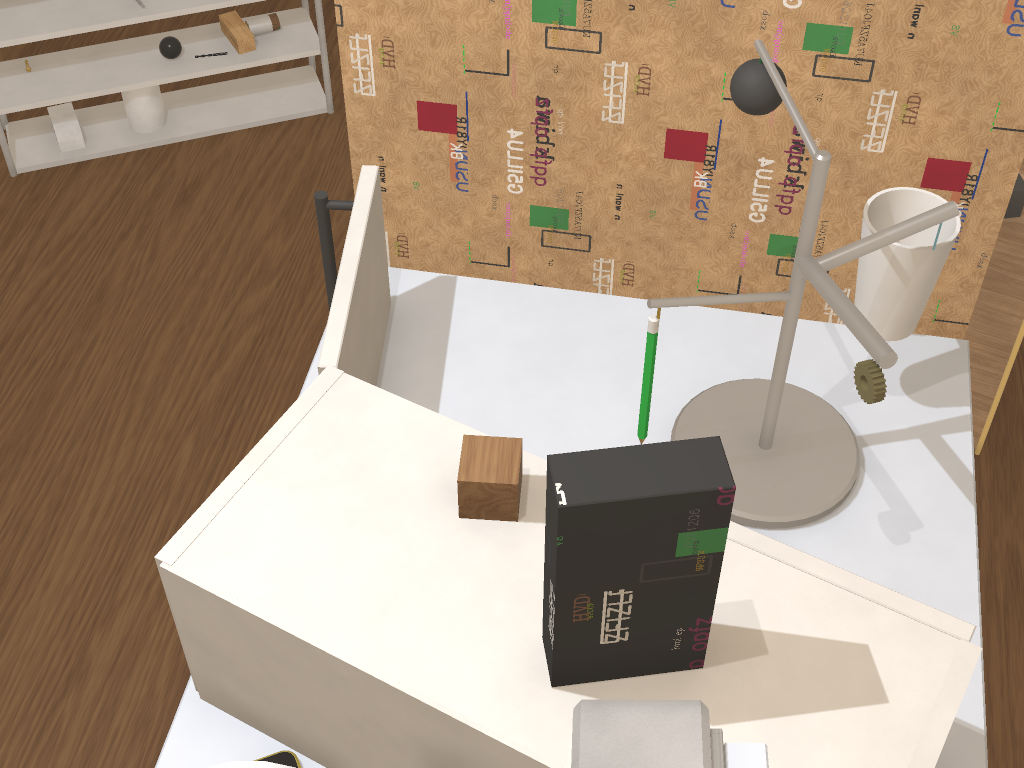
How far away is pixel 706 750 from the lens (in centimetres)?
60.4

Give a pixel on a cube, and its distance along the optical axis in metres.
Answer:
[490, 478], 0.887 metres

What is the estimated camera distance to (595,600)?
76.9cm

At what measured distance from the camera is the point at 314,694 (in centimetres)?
89.7

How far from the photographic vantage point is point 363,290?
1108mm

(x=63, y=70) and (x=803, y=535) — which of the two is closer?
(x=803, y=535)

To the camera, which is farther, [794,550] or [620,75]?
[620,75]

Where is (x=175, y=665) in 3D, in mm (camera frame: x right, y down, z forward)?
(-471, 394, 2000)

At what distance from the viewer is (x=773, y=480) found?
3.678ft

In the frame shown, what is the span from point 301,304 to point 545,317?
1.295 metres

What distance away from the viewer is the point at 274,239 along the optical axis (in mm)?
2611

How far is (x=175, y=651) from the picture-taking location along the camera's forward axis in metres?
2.016

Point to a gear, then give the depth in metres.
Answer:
(870, 381), 0.916 metres

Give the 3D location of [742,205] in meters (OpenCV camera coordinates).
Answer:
(0.204, -0.158, 1.262)

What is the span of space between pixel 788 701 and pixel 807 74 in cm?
55.0

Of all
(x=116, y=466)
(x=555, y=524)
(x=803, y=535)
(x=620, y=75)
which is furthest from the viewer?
(x=116, y=466)

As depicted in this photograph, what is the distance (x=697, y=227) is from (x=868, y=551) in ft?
1.149

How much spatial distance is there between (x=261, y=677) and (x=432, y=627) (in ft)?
0.454

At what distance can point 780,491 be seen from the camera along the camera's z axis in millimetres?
1114
